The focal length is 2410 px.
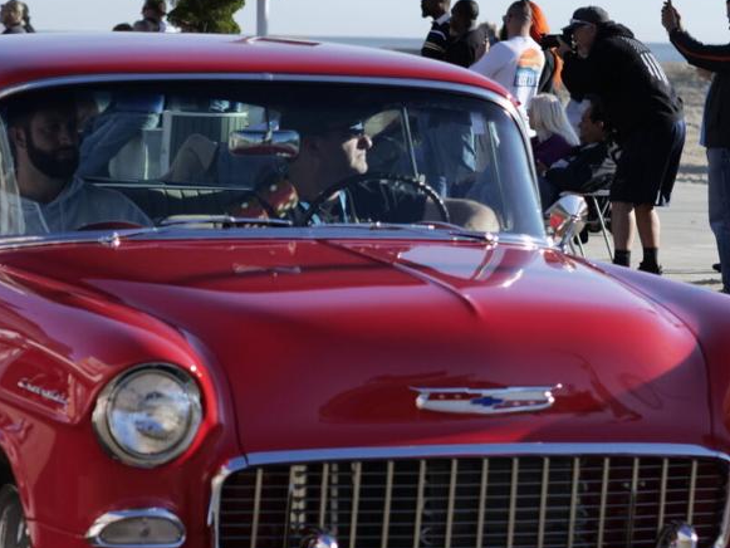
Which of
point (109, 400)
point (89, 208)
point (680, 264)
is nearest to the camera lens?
point (109, 400)

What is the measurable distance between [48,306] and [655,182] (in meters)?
9.81

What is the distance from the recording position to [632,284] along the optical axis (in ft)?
19.4

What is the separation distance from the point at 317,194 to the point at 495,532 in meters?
1.37

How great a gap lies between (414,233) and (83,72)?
3.11 feet

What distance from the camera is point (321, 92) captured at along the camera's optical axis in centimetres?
632

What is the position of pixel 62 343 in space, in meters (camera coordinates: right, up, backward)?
(-0.64, -0.15, -5.04)

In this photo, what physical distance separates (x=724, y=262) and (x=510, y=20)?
292 cm

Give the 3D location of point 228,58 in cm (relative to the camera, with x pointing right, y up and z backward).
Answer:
(-36, 57, -634)

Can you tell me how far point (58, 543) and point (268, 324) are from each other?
2.09 feet

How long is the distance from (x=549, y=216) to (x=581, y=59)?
8304mm

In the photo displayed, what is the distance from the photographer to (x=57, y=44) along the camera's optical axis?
652cm

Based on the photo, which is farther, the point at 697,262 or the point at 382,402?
the point at 697,262

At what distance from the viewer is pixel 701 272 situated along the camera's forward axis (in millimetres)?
17117

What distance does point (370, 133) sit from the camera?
6.31 meters

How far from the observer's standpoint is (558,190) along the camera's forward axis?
53.7 feet

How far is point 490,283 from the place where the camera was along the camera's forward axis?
5574 mm

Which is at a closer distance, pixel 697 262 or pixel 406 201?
pixel 406 201

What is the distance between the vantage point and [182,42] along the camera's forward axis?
21.6 feet

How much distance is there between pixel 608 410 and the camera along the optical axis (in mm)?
5143

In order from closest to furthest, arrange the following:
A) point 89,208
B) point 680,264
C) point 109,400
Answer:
point 109,400 → point 89,208 → point 680,264

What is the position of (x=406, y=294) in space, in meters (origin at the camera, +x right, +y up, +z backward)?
(0.09, -0.05, -5.38)
